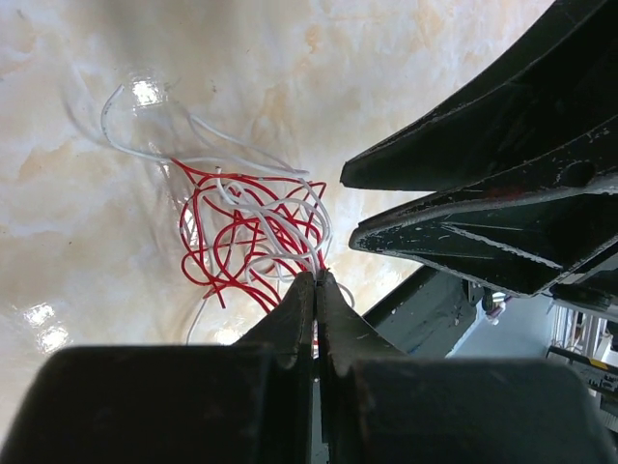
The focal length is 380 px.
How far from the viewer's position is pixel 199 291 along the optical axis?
0.202 meters

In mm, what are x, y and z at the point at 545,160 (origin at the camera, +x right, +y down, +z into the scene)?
(72, -22, 116)

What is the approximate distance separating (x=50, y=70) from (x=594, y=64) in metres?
0.197

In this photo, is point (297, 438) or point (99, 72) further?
point (99, 72)

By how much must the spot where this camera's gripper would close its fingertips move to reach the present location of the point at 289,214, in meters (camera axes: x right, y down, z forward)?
(-0.015, -0.030, 0.072)

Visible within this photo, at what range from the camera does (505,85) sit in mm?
137

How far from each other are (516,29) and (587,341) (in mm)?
800

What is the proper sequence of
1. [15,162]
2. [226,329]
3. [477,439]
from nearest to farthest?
[477,439]
[15,162]
[226,329]

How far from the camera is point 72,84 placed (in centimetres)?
14.5

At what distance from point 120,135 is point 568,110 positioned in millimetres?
180

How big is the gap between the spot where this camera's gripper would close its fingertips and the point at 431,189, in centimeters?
7.5

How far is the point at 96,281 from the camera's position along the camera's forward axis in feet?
0.541

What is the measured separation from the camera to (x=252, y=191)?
209 millimetres

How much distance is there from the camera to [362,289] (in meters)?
0.305

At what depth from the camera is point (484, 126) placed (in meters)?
0.151

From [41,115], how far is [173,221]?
0.068 metres

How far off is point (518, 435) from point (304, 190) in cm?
21.5

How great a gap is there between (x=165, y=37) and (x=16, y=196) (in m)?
0.089

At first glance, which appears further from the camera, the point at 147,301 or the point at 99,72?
the point at 147,301

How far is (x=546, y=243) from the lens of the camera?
0.144 meters

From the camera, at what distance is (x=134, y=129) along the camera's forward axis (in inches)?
6.43

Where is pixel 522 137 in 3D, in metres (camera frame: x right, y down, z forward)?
(0.087, -0.040, 0.156)

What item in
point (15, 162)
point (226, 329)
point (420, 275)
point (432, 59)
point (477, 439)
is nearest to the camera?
point (477, 439)

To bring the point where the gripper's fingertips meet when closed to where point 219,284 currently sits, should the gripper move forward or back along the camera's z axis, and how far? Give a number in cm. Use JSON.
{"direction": "forward", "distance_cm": 6.0}

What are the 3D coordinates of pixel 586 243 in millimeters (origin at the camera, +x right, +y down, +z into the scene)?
(96, 4, 131)

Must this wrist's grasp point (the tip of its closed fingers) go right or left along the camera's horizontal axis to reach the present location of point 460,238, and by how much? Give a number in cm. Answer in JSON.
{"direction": "right", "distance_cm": 5.6}
